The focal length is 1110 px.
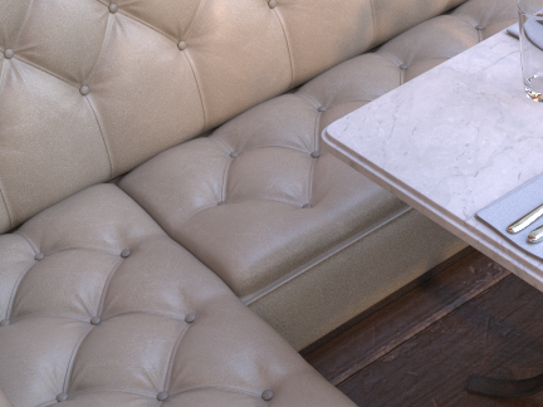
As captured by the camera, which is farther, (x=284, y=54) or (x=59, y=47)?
(x=284, y=54)

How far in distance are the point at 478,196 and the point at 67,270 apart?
2.84 ft

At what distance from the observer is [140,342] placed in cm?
192

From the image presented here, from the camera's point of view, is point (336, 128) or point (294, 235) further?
point (294, 235)

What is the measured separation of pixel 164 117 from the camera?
2337mm

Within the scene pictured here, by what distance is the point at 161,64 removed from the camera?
2.30 metres

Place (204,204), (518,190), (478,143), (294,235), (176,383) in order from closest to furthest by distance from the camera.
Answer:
1. (518,190)
2. (478,143)
3. (176,383)
4. (294,235)
5. (204,204)

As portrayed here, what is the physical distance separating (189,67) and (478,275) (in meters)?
0.76

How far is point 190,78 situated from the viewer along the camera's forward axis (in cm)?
237

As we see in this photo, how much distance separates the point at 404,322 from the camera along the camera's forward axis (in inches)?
91.5

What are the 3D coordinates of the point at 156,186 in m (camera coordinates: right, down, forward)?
(-0.24, -0.04, 2.29)

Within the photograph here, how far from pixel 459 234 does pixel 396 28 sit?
1.21 m

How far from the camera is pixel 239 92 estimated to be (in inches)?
95.7

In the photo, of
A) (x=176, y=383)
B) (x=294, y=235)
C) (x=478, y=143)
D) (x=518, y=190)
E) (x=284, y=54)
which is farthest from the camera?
(x=284, y=54)

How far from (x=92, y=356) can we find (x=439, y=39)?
116 cm

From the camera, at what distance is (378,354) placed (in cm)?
226

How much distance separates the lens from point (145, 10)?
89.3 inches

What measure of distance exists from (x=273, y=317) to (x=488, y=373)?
1.44 feet

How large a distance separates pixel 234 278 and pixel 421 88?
1.72ft

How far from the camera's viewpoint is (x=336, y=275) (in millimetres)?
2174

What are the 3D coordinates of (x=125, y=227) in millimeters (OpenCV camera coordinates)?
(-289, 48, 2187)

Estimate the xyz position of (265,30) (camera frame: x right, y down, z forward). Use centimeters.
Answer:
(-1, -38, 242)

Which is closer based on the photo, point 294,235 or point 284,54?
point 294,235
